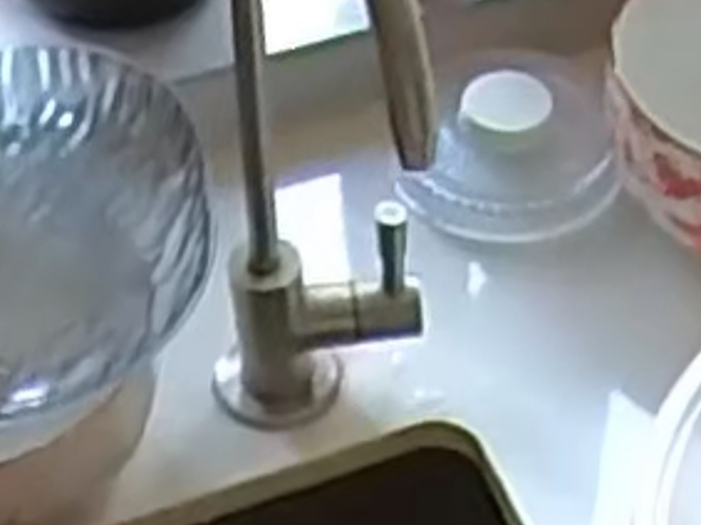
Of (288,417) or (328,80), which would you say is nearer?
(288,417)

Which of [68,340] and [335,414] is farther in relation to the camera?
[335,414]

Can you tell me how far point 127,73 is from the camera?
521 millimetres

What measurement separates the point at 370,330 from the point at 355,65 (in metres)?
0.14

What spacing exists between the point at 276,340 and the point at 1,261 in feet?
0.29

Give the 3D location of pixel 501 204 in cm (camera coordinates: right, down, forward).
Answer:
(5.7, -2.2, 59.3)

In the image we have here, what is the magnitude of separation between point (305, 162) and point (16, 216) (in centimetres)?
14.6

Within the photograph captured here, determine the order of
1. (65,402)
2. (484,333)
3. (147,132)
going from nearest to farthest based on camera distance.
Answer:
(65,402), (147,132), (484,333)

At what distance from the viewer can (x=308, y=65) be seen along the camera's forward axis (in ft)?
2.05

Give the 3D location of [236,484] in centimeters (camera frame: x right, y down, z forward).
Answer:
(-3.8, 7.3, 52.1)

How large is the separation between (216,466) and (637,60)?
0.23 m

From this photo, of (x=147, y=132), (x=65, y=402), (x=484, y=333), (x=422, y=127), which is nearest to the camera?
(x=422, y=127)

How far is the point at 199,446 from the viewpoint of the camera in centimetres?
53.0

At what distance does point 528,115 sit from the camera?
23.65 inches

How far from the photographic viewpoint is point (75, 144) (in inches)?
20.50

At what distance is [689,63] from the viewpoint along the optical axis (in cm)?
60.0

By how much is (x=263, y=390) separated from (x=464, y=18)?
0.19m

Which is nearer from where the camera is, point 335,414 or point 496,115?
point 335,414

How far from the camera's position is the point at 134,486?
519 millimetres

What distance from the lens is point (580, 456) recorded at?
0.53 meters

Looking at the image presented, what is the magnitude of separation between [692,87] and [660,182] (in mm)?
84

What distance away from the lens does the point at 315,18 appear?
0.66 m

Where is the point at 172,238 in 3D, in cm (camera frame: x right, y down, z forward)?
(-5.5, -0.7, 49.6)
